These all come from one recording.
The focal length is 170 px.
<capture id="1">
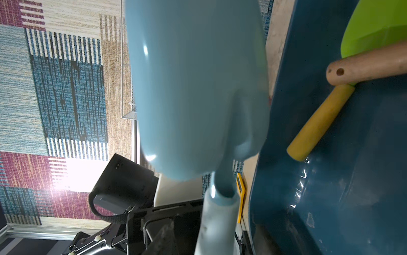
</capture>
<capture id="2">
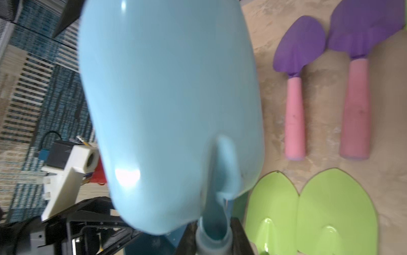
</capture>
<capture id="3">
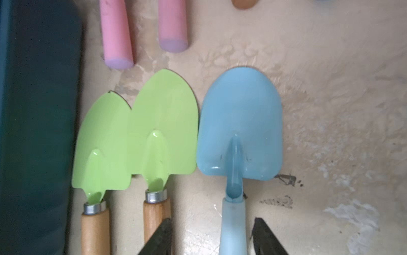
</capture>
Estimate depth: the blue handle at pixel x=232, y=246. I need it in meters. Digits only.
0.120

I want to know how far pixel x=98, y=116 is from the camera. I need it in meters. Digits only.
0.193

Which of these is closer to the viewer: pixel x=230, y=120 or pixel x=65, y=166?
pixel x=230, y=120

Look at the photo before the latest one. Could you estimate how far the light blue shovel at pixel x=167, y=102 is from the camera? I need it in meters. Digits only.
0.053

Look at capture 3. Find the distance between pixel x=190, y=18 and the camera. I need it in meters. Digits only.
0.172

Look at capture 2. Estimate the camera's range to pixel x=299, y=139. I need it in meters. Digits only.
0.210

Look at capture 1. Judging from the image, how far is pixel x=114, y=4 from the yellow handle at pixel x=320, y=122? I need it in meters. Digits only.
0.626

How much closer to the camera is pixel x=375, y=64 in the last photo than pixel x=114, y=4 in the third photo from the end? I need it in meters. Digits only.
0.417

